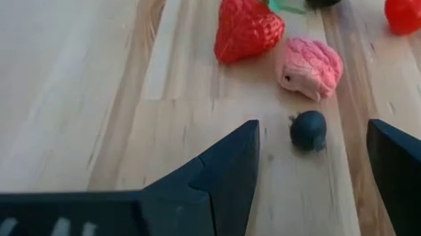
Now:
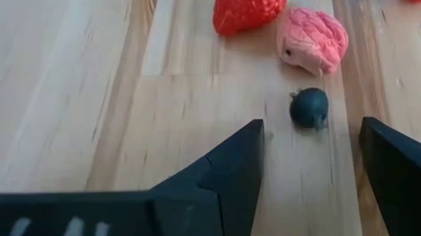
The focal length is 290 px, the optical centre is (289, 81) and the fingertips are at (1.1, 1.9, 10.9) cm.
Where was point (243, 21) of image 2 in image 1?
[245, 49]
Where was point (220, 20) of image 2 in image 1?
[222, 48]
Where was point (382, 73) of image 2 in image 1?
[374, 97]
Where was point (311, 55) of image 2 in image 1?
[310, 79]
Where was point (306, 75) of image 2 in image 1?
[304, 100]
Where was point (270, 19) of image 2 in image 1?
[270, 47]
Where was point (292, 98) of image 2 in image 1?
[292, 122]
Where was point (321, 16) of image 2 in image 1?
[318, 44]
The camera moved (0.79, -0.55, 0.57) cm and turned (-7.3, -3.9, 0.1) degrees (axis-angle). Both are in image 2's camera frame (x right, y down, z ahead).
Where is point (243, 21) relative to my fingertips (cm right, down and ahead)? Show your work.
In image 1: (245, 49)
Lens distortion: small
With the camera's turn undone = (245, 49) rotated by (7.3, 3.9, -0.1) degrees = (264, 11)
Shift in x = 264 - 243 = 21 px
Pixels from centre = 264 - 289 = -25 px
Depth = (focal length · move right - pixels from centre · move ahead) / shift = (290 · 0.79 - (-25) · 0.57) / 21 = (229.1 - (-14.25)) / 21 = 243.35 / 21 = 11.6 cm
Right of the camera = (x - centre x) · depth / focal length = (243 - 289) · 11.6 / 290 = -1.8 cm
Down from the camera = (y - centre y) · depth / focal length = (21 - 81) · 11.6 / 290 = -2.4 cm
From the fingertips = (right, down, depth) - fingertips = (-1.8, -2.4, 11.6) - (1.1, 1.9, 10.9) = (-2.9, -4.3, 0.7) cm
Would the fingertips close on that exact spot? no
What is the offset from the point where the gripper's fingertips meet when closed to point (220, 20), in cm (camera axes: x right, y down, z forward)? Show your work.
In image 1: (222, 48)
Lens distortion: small
With the camera's turn undone = (222, 48) rotated by (7.3, 3.9, -0.1) degrees = (241, 11)
Shift in x = 241 - 220 = 21 px
Pixels from centre = 241 - 289 = -48 px
Depth = (focal length · move right - pixels from centre · move ahead) / shift = (290 · 0.79 - (-48) · 0.57) / 21 = (229.1 - (-27.36)) / 21 = 256.46 / 21 = 12.2 cm
Right of the camera = (x - centre x) · depth / focal length = (220 - 289) · 12.2 / 290 = -2.9 cm
Down from the camera = (y - centre y) · depth / focal length = (20 - 81) · 12.2 / 290 = -2.6 cm
From the fingertips = (right, down, depth) - fingertips = (-2.9, -2.6, 12.2) - (1.1, 1.9, 10.9) = (-4.0, -4.5, 1.3) cm
Would the fingertips close on that exact spot? no
